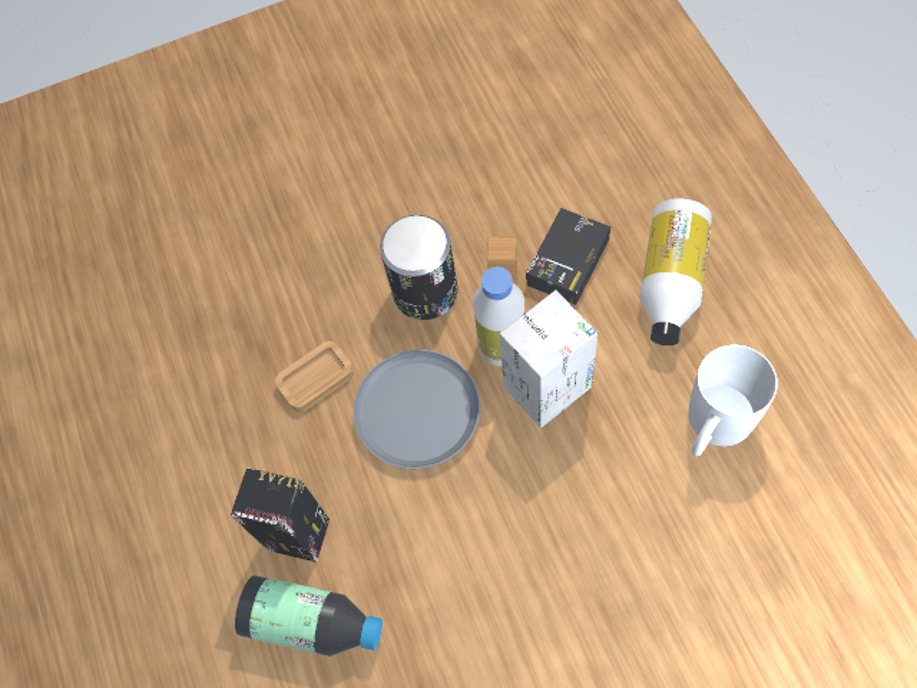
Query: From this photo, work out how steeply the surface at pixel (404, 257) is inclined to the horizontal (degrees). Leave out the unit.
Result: 0
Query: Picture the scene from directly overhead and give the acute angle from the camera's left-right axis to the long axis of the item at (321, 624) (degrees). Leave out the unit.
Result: 13
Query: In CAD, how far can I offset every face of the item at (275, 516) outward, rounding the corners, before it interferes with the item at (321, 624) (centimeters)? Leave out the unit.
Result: 3.0
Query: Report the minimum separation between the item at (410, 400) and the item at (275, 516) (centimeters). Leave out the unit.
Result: 7.8
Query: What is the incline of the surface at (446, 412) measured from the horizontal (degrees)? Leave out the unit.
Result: 0
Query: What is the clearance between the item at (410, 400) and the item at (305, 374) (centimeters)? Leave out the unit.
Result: 1.8
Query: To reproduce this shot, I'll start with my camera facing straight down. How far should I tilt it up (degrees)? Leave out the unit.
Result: 25
